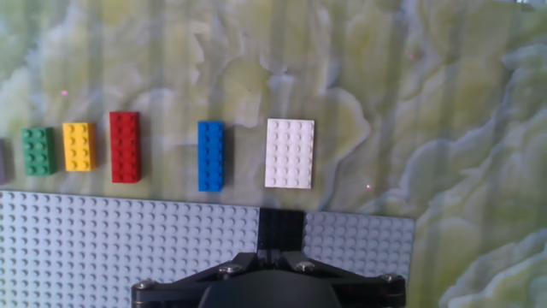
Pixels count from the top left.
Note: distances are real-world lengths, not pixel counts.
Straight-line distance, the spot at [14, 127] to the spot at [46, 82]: 4 cm.
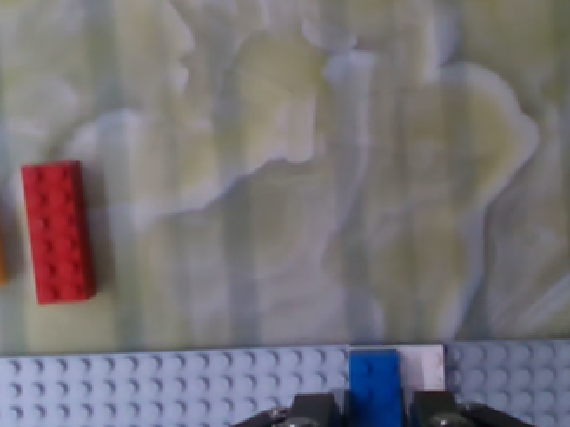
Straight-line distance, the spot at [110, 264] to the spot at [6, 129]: 6 cm.
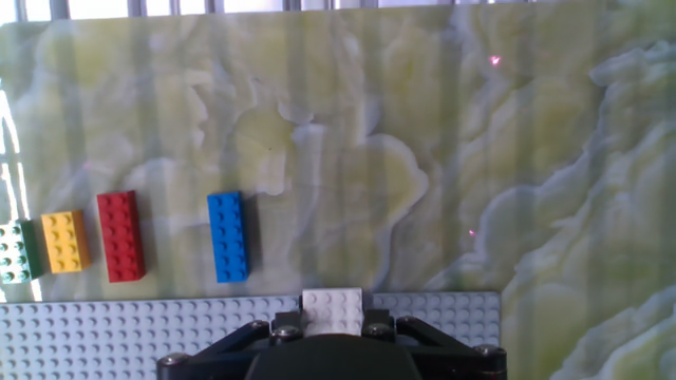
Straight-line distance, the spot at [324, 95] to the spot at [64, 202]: 15 cm.
